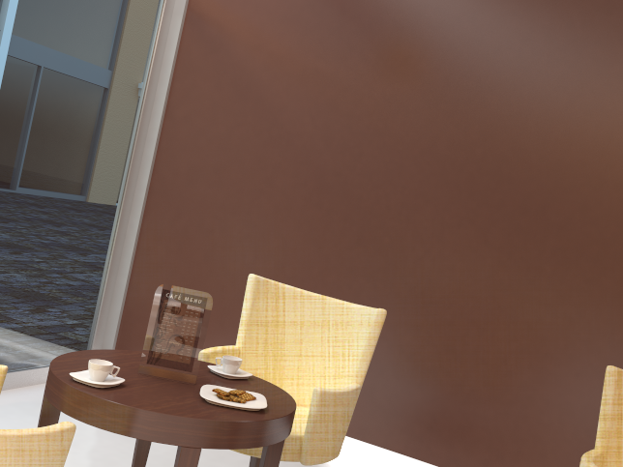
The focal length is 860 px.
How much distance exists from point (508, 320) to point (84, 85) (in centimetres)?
275

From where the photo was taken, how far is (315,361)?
4064mm

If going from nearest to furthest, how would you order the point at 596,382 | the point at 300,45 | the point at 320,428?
the point at 320,428 < the point at 596,382 < the point at 300,45

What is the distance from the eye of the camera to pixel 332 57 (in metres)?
5.22

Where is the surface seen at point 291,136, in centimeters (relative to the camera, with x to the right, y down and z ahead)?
(-12, -60, 530)

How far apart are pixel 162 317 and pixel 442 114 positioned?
7.89 ft

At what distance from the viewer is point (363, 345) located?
12.4ft

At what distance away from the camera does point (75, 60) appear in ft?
16.2

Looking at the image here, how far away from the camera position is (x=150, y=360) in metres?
3.14

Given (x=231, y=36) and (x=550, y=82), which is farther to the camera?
(x=231, y=36)

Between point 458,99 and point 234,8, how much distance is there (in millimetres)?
1607

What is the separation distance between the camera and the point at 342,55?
204 inches

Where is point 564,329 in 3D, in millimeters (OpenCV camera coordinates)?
(1352, 512, 4504)

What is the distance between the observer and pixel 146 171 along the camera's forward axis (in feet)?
18.6

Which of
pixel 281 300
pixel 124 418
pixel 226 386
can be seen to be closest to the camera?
pixel 124 418

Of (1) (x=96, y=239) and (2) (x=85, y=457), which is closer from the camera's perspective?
(2) (x=85, y=457)

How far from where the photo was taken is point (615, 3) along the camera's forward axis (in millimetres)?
4487

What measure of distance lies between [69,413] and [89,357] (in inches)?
18.1

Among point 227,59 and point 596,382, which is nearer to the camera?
point 596,382

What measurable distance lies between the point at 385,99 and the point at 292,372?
6.00 ft

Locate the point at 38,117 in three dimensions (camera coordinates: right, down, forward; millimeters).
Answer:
(-1472, -628, 4758)

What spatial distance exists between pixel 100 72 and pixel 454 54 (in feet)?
6.80

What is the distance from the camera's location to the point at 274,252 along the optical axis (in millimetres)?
5310
